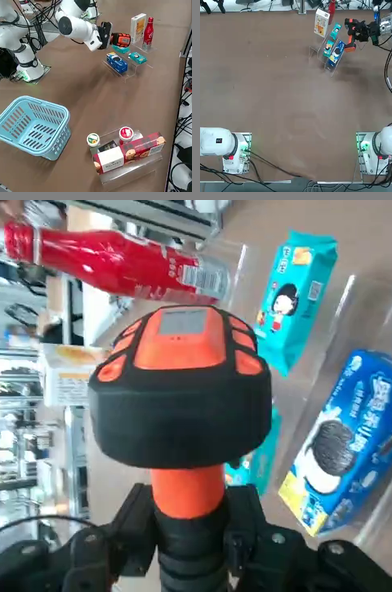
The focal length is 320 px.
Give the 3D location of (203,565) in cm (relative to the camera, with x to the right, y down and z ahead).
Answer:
(0.3, 6.3, 11.6)

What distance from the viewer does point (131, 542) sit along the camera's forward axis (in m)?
0.11

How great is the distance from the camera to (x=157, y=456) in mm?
85

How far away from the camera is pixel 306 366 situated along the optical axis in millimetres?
414

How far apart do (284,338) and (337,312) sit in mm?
139

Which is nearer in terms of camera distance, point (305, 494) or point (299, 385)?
point (305, 494)

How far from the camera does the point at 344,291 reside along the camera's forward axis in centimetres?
36.5

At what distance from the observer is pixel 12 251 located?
9.46 inches

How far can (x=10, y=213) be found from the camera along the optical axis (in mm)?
2232

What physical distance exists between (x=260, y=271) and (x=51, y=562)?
1.610 feet

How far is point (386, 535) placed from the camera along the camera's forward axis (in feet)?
1.05

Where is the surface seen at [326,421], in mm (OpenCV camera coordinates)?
(123, 23, 290)

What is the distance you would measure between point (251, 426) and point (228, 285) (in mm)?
253

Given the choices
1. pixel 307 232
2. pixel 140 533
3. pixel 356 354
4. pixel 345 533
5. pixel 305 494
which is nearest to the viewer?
pixel 140 533

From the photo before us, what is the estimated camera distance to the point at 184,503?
0.354 ft

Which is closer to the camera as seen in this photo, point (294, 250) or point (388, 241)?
point (294, 250)

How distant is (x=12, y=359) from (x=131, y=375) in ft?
18.61

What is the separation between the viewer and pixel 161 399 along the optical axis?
0.08 metres

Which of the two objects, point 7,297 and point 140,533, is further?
point 7,297

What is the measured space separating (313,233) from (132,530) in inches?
16.91

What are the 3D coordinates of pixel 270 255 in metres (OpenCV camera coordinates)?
(0.114, -0.214, 0.474)

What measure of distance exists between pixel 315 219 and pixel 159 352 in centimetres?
41.0

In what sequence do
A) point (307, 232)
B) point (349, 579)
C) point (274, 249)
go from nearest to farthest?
point (349, 579)
point (307, 232)
point (274, 249)
